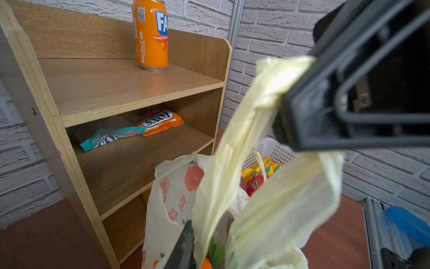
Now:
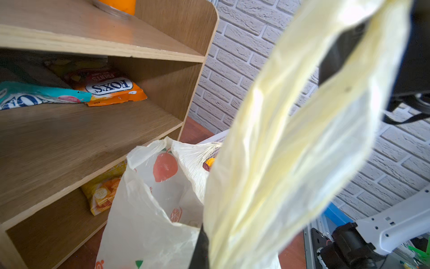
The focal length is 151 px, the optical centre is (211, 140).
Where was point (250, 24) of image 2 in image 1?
[273, 34]
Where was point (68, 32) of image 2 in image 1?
[126, 101]
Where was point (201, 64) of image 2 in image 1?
[222, 88]
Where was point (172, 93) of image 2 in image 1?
[203, 116]
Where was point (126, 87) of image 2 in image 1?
[168, 117]
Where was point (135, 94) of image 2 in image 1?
[175, 121]
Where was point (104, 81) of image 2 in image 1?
[153, 115]
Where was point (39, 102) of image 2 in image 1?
[116, 138]
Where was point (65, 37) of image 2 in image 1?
[124, 105]
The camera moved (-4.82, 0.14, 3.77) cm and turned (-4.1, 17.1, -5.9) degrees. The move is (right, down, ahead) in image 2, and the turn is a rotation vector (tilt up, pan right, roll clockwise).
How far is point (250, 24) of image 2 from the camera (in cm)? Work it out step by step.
In image 1: (273, 34)
Lens distortion: small, but non-square pixels can throw off triangulation
Depth by eye ≈ 60.1 cm
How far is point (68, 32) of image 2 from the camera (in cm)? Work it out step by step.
In image 1: (126, 101)
Lens distortion: small, but non-square pixels can throw off triangulation
Depth by eye ≈ 11.0 cm
